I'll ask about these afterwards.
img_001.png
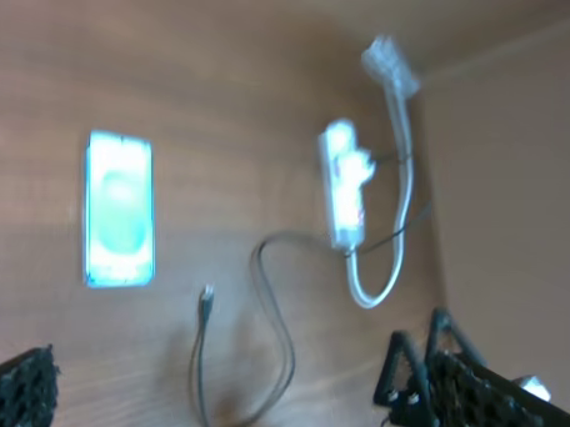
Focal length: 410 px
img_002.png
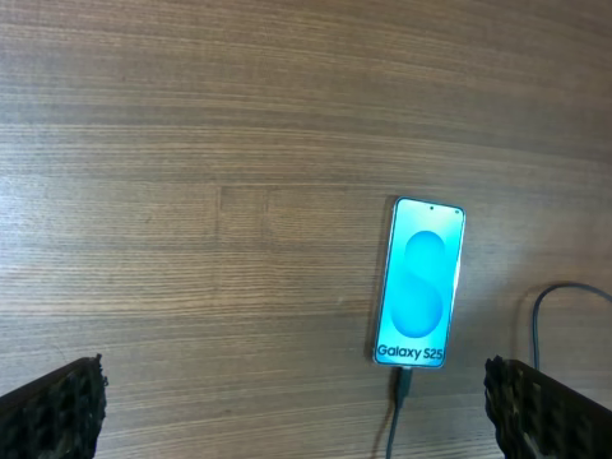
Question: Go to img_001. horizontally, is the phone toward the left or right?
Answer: left

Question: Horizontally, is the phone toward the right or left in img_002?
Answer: right

